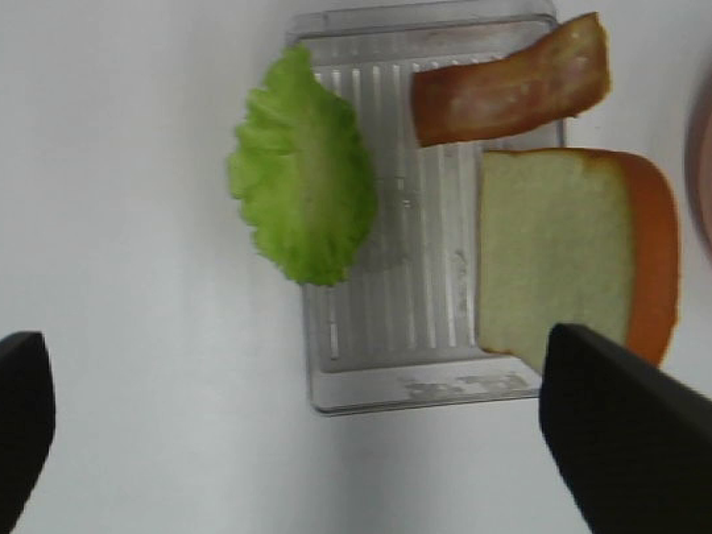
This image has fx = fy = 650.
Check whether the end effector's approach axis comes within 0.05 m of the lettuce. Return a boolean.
true

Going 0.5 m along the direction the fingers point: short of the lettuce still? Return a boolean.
false

